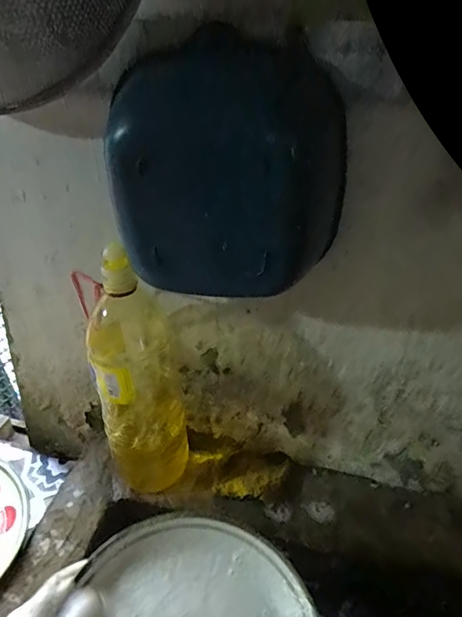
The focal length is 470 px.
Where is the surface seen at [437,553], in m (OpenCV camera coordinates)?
(0.228, 0.270, 0.514)

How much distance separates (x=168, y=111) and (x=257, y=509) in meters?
0.436

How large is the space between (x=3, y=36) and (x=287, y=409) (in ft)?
1.503

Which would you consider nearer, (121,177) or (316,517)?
(121,177)

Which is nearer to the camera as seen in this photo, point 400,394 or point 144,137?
point 144,137

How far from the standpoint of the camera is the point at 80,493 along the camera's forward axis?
1.813ft

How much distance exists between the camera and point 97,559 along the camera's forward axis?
0.404 m

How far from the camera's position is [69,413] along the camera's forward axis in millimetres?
624

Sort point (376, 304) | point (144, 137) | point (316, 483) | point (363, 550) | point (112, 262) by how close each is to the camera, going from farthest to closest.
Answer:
point (316, 483), point (363, 550), point (376, 304), point (112, 262), point (144, 137)

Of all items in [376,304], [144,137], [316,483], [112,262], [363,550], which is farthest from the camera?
[316,483]

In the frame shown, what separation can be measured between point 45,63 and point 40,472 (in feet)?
1.644

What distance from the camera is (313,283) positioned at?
47.7cm

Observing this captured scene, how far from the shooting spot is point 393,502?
563 mm

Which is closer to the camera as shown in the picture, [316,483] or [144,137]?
[144,137]

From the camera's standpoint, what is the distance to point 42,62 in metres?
0.389

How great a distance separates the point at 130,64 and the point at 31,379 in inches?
16.25

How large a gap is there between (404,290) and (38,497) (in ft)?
1.686

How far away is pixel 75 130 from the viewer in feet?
1.474

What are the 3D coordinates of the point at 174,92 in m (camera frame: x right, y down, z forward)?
(-0.041, -0.156, 0.337)

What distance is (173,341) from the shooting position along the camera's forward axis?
1.762 feet

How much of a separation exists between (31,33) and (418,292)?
40.0cm

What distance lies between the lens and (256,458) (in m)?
0.593

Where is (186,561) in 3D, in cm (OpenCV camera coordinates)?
(-4.0, 22.6, 41.6)
